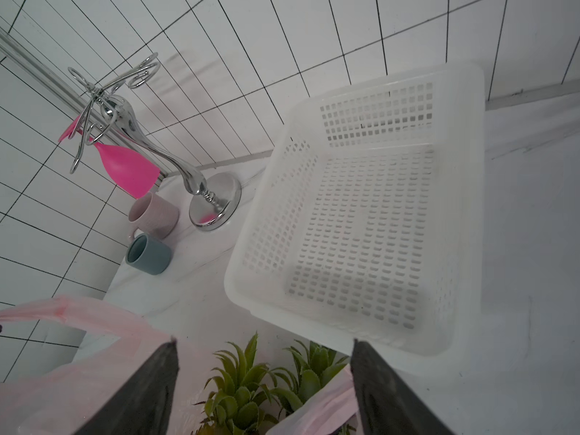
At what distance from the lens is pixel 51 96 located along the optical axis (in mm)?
564

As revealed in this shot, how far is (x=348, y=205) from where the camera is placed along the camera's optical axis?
16.45 inches

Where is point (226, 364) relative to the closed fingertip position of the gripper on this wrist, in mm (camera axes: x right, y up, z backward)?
(-70, -121, -203)

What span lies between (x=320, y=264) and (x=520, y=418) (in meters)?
0.236

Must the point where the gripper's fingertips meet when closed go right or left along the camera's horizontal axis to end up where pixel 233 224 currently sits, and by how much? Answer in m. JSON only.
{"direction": "left", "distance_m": 0.118}

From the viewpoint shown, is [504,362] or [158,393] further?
[504,362]

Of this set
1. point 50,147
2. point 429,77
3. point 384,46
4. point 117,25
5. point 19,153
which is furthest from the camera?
point 50,147

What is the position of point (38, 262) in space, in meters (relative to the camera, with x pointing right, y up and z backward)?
(-0.611, -0.104, -0.523)

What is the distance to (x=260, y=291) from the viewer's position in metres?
0.352

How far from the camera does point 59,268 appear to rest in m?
0.562

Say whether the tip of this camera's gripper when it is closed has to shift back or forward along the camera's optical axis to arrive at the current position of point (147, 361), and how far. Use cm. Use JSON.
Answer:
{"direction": "back", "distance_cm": 1.8}

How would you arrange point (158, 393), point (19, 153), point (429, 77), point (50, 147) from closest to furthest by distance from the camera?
point (158, 393) → point (429, 77) → point (19, 153) → point (50, 147)

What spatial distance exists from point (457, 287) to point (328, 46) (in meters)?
0.359

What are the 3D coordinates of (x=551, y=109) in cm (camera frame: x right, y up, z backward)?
(34.3, 13.4, -36.6)

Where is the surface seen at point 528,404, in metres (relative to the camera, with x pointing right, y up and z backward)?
(0.211, -0.156, -0.244)

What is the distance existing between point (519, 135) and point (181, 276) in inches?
24.32

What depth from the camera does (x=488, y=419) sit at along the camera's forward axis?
0.248 m

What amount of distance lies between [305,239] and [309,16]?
1.034ft

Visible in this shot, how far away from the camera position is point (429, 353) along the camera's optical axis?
0.698 ft

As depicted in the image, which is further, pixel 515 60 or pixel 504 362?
pixel 515 60

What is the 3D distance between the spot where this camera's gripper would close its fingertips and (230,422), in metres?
0.231

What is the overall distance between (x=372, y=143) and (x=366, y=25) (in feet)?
0.520

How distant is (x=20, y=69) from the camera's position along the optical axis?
512 mm

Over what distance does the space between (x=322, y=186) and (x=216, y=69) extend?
11.70 inches

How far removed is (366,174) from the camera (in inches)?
17.07

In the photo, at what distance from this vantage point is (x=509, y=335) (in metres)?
0.271

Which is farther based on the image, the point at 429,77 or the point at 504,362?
the point at 429,77
